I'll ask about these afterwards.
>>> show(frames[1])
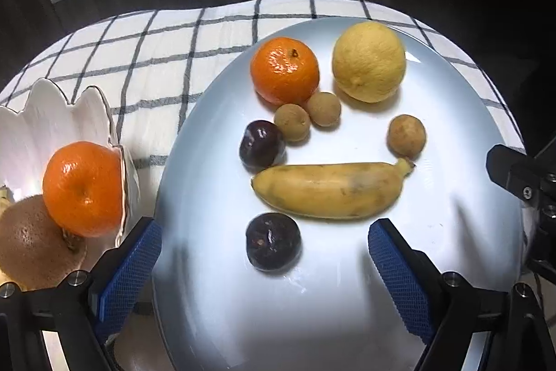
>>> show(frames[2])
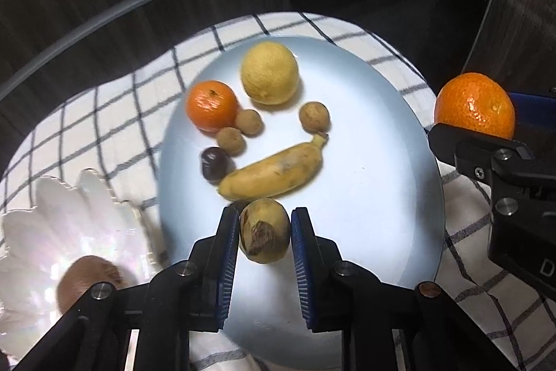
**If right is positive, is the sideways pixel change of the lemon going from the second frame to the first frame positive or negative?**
Positive

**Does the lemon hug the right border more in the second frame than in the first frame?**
No

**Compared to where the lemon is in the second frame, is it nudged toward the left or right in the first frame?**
Right

